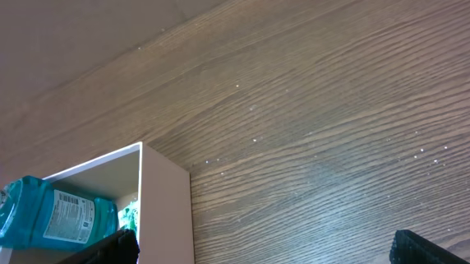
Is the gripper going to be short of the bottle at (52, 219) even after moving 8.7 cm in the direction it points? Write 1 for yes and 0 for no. 1
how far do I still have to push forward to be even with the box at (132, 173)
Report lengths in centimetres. 23.6
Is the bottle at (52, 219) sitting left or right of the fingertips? left
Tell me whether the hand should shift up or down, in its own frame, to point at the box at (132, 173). down
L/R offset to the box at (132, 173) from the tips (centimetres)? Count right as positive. -17.3
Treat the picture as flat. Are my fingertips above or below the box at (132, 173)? below
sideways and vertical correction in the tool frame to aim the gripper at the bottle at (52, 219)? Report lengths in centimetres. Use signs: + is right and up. (-24.0, -13.0)
